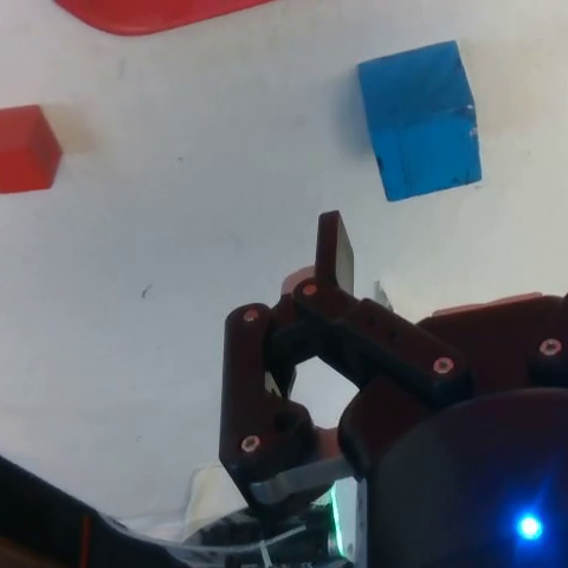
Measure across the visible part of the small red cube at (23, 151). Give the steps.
Real span ≈ 4.1 cm
Edges: (23, 107), (23, 192)
Span in the image = 192 - 107 = 85 px
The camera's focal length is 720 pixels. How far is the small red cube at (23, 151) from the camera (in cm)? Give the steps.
Depth = focal length * real span / span in the image = 720 * 4.1 / 85 = 34.7 cm
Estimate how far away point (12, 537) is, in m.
0.92
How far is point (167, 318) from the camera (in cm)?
50.0
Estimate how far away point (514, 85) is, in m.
0.37
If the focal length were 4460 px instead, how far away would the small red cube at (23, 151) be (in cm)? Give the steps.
Depth = focal length * real span / span in the image = 4460 * 4.1 / 85 = 215.1 cm
